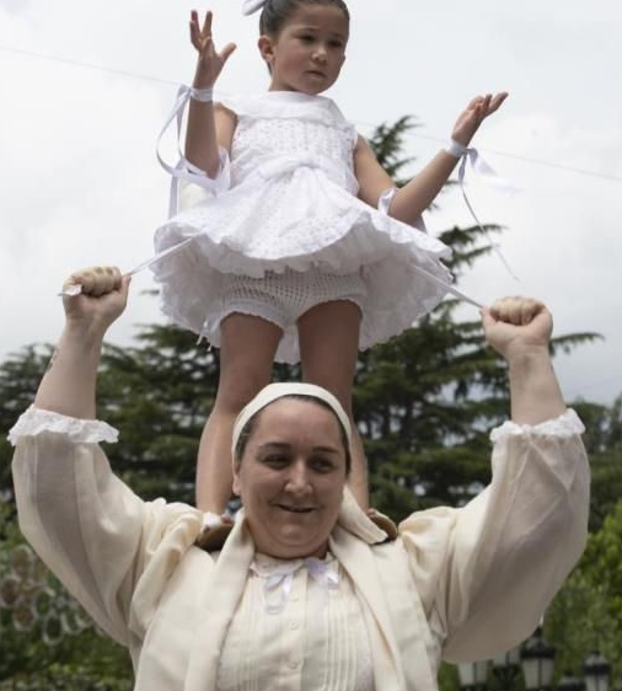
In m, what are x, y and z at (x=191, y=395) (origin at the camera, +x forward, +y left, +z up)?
(26.42, 2.01, -0.83)

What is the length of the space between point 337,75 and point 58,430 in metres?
1.68

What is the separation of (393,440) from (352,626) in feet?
76.7

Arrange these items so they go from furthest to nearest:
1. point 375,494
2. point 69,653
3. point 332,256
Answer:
point 375,494 > point 69,653 > point 332,256

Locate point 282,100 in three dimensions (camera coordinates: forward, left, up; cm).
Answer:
(474, 9, 74)

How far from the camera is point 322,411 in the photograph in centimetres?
369

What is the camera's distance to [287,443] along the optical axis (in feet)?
12.0

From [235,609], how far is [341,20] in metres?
1.90

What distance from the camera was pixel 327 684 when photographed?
3.48 m

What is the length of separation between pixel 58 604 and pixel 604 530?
9.45m

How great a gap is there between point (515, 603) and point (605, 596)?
65.0ft

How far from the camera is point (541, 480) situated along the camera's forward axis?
3645 millimetres

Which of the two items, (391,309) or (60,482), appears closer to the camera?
(60,482)

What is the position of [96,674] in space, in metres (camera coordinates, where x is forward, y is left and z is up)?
(17.45, 2.37, -3.64)

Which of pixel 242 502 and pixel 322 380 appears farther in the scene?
pixel 322 380

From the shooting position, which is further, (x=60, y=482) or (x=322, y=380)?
(x=322, y=380)

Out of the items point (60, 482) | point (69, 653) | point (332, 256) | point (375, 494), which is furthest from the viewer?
point (375, 494)

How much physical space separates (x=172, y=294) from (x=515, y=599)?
4.94 ft

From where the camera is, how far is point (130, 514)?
3.72m

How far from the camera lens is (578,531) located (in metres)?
3.71

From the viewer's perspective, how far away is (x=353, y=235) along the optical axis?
171 inches

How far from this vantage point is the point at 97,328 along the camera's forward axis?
373cm

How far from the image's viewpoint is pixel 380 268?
15.1ft
